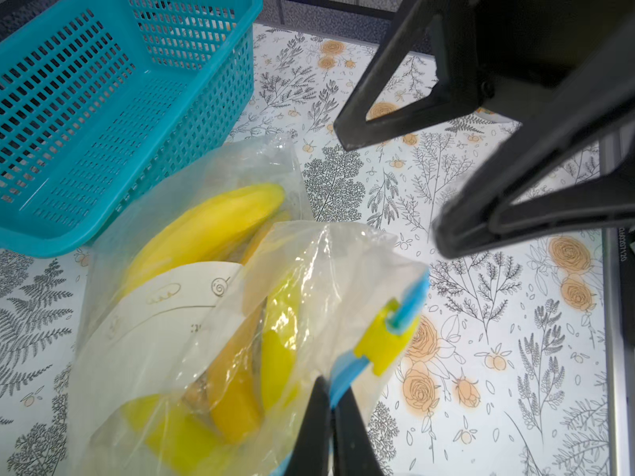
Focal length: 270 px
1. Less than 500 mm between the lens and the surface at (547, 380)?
yep
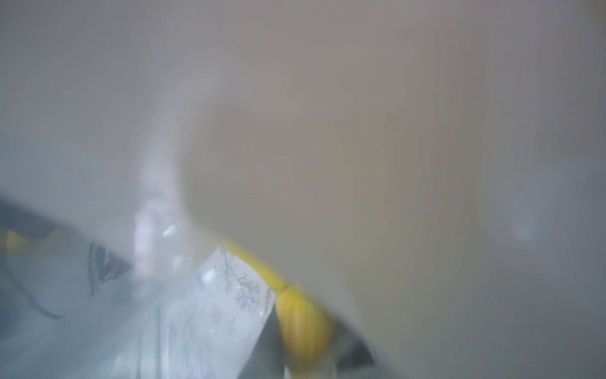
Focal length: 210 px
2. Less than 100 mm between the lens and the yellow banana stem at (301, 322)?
yep
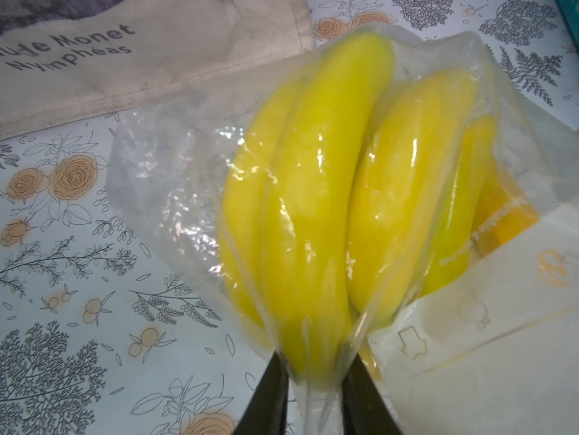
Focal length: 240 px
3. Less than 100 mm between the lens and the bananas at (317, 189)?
yep
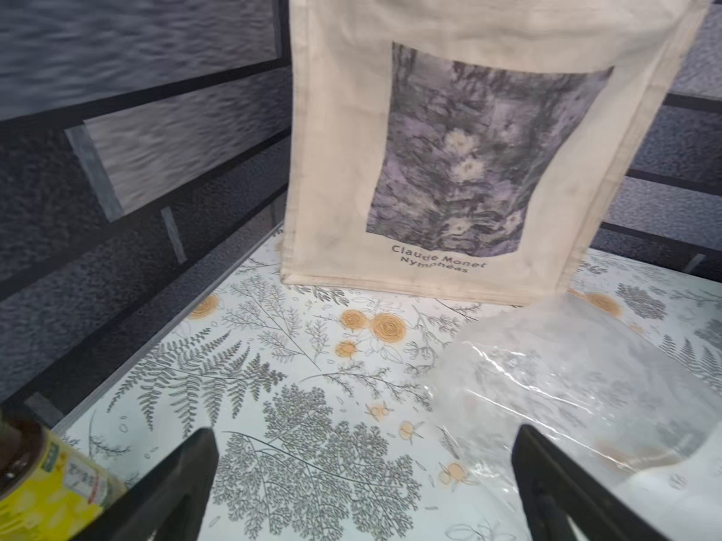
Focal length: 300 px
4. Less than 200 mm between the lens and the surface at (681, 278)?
nope
